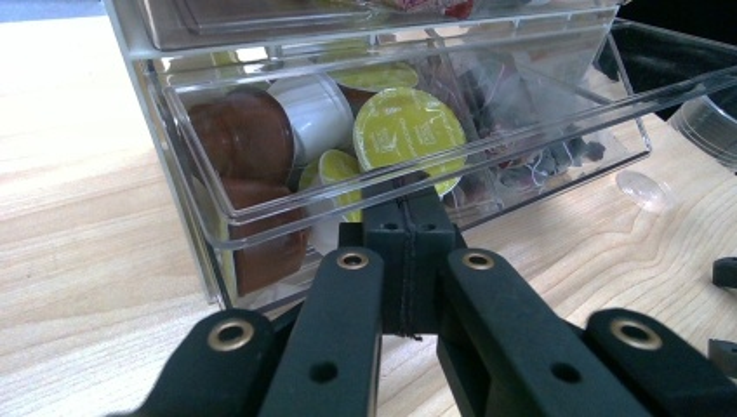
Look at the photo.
Measured in 3D, the distance from pixel (115, 212) to pixel (66, 233) is 26 millimeters.
Along the camera's viewing axis, pixel (115, 212) is 222 millimeters out.
Relative to the camera, pixel (683, 360) sits at a depth of 54 millimeters.
The depth of pixel (172, 132) is 134 millimeters.
Between pixel (292, 174) and pixel (273, 42), the one that comes first in depth is pixel (273, 42).
In this image, pixel (657, 179) is behind pixel (66, 233) by roughly 135 millimeters.
Taking depth into account, pixel (273, 42) and pixel (683, 360) are 136 millimeters apart.
Between pixel (292, 174) and pixel (657, 179), the distance is 345 millimeters.
